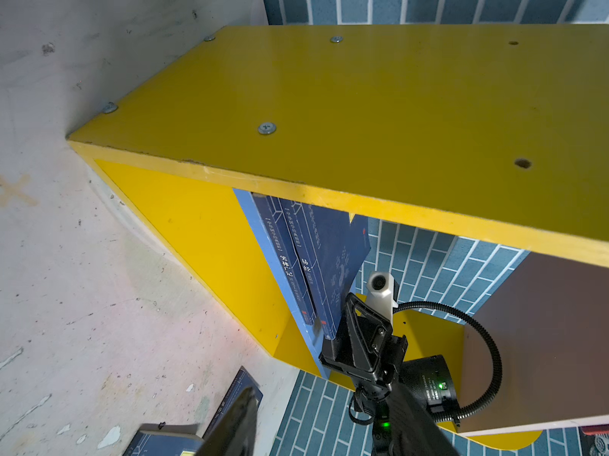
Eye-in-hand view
Let me know the depth of the navy book near x=268, y=205.
Options: 5.7 inches | 3.0 inches
5.7 inches

Where does the navy book near x=268, y=205 sit, left or right, with respect to the gripper?
Options: left | right
left

Looking at this wrist-camera photo, should the end effector go up or down to be pointed right at the navy book near x=268, y=205?
Options: up | down
up

